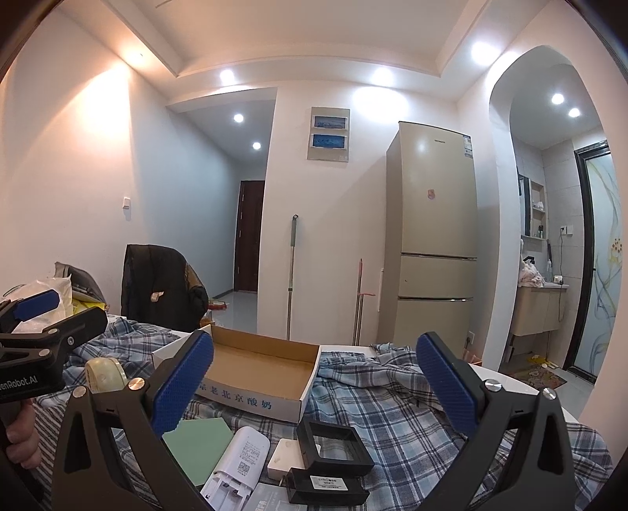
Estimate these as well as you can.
estimated depth of the spot at (354, 186) (m):
1.75
the spot at (500, 150) ↔ the spot at (354, 186) distance (m):
1.21
the spot at (382, 96)–the spot at (177, 195) distance (m):
2.42
the spot at (500, 150) depth (m):
1.23
the spot at (382, 96) z-depth (m):
1.68
depth of the spot at (177, 195) (m):
2.45
the spot at (286, 106) range from camera (m):
1.74
